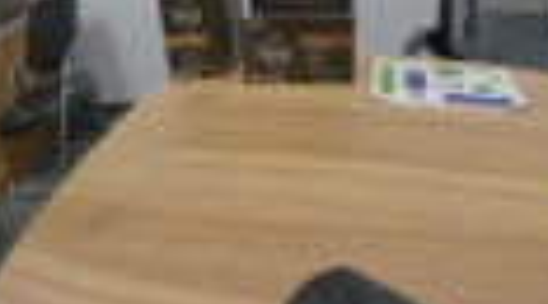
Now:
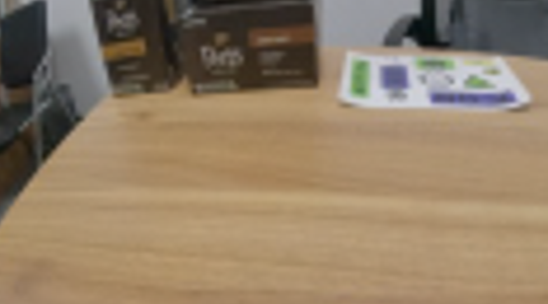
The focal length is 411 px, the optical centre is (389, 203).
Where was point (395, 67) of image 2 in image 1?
[417, 72]
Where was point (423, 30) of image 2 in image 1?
[439, 41]
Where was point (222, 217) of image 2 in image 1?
[282, 174]
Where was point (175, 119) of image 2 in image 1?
[233, 102]
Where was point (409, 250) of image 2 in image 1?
[425, 203]
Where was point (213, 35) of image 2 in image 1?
[269, 34]
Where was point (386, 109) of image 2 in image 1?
[408, 105]
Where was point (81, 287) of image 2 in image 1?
[161, 221]
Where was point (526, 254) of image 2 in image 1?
[512, 212]
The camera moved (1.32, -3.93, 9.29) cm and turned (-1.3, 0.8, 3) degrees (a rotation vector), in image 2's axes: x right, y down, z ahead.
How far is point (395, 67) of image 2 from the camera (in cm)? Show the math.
In image 1: (417, 72)
Lens distortion: too large to triangulate
Depth ≈ 46.5 cm
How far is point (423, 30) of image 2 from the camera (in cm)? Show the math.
In image 1: (439, 41)
Lens distortion: too large to triangulate
Depth ≈ 110.9 cm
